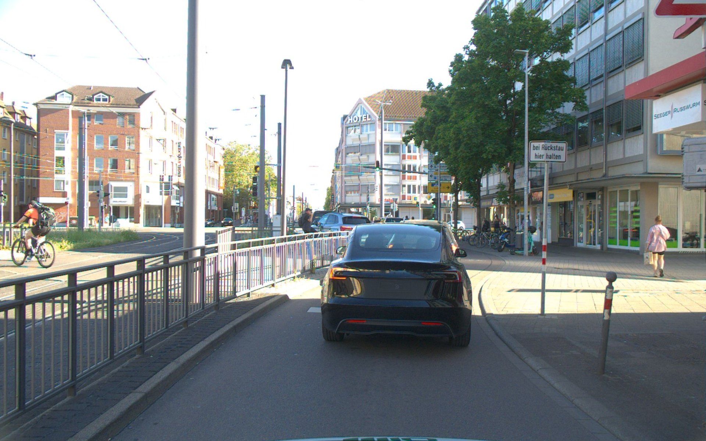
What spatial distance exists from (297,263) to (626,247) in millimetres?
19855

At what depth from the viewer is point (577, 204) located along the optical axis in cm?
3285

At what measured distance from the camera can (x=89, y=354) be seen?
15.7 ft

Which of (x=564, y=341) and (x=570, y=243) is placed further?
(x=570, y=243)

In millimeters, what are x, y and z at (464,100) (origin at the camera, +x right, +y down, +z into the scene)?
(5150, -5408, 28828)

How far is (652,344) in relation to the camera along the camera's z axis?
7.19m

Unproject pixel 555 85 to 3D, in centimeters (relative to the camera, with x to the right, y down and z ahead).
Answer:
(1029, -658, 3106)

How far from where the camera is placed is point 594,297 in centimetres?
1154

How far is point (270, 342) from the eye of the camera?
7320mm

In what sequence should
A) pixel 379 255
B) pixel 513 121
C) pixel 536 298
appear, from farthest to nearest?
pixel 513 121
pixel 536 298
pixel 379 255

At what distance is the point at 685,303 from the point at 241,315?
25.7ft

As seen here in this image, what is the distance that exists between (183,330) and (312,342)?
1575 millimetres

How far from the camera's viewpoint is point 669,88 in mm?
8818

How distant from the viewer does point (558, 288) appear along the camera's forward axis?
13.2 m

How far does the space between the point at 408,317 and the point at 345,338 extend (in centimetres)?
81

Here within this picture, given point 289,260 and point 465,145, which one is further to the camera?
point 465,145

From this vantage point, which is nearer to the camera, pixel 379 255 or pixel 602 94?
pixel 379 255

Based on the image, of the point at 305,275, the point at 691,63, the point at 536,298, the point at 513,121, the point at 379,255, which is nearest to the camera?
the point at 379,255

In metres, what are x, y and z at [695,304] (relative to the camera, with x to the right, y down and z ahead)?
(6.02, 1.49, 10.62)

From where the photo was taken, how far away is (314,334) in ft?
26.0

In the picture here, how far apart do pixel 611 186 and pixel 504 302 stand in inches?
809

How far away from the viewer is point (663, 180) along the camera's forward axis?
2564 centimetres

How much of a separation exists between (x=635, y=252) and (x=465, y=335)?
73.8 ft
